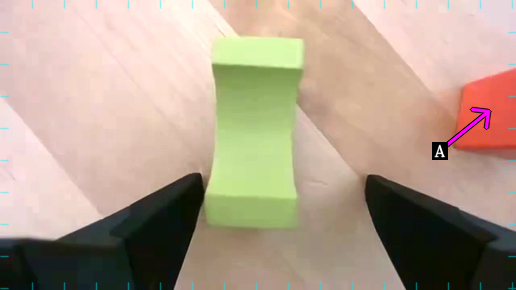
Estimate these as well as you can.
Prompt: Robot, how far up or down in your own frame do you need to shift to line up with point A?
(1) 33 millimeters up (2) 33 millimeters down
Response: (1)

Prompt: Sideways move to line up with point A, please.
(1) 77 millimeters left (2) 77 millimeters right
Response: (2)

